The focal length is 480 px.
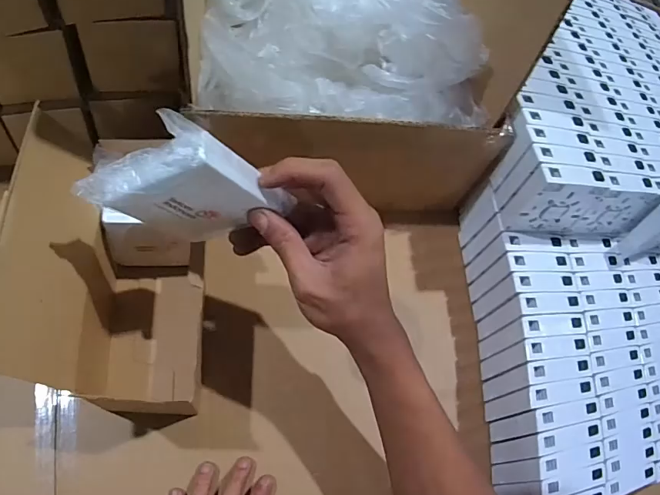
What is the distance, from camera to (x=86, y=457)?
34.6 centimetres

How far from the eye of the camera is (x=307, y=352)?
1.436 feet

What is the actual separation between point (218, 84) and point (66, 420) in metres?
0.33

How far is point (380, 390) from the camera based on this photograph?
0.32 m

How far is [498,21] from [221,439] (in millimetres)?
490

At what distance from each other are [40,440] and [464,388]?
0.41m

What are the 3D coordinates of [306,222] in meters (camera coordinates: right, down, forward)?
(-0.016, -0.018, 0.340)

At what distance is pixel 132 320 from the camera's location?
1.328ft

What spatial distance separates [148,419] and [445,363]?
0.956 ft

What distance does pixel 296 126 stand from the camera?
37.6 centimetres

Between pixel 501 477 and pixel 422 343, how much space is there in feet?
0.53

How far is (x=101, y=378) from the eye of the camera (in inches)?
14.40

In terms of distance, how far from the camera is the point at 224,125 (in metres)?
0.36

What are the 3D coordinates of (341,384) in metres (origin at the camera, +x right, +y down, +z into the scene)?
(0.014, 0.127, 0.430)

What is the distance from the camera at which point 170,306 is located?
1.381 ft

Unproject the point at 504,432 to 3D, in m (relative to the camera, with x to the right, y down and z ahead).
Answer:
(0.177, 0.172, 0.412)

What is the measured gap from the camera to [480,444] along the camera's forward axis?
432mm
